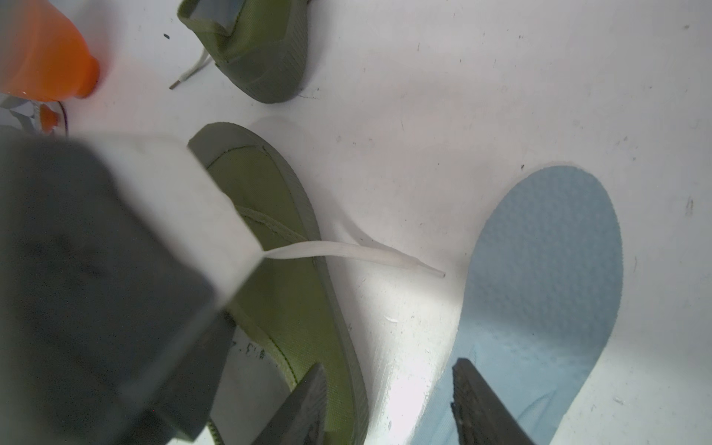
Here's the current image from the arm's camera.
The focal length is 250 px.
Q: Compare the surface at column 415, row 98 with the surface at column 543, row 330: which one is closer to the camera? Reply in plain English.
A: the surface at column 543, row 330
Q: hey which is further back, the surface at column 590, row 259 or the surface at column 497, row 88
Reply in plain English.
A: The surface at column 497, row 88 is further.
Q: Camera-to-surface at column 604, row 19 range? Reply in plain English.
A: It's roughly 15cm from the lens.
